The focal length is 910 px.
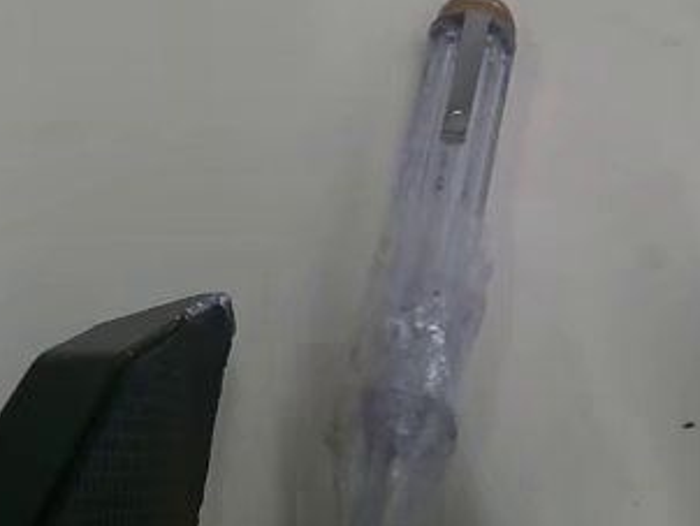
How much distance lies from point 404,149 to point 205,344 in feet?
0.17

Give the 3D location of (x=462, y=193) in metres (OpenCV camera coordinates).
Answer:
(0.017, -0.010, 0.133)

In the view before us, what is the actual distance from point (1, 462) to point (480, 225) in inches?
3.13

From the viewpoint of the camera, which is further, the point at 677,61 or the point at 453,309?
the point at 677,61

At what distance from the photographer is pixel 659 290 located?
0.420 feet

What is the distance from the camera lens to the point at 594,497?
11.5 cm

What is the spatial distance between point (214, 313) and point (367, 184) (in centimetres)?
4.3

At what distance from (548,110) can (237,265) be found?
5.4 cm

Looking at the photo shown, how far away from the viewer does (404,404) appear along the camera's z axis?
11.9 centimetres

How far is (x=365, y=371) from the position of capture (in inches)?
4.77

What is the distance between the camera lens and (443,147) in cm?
13.6

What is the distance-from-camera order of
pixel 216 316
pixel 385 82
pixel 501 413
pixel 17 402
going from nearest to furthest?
pixel 17 402 → pixel 216 316 → pixel 501 413 → pixel 385 82

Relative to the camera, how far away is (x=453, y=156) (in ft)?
0.44

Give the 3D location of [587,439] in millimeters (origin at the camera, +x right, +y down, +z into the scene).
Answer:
(31, 23, 118)

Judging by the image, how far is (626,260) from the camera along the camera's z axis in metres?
0.13

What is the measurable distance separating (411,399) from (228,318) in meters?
0.03

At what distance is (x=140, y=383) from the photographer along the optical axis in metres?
0.08

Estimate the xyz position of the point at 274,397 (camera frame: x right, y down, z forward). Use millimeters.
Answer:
(-9, 17, 120)

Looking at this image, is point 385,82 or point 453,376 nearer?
point 453,376

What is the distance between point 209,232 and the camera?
0.13m

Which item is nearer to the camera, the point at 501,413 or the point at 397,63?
the point at 501,413

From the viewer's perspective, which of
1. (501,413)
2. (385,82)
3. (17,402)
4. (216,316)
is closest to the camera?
(17,402)
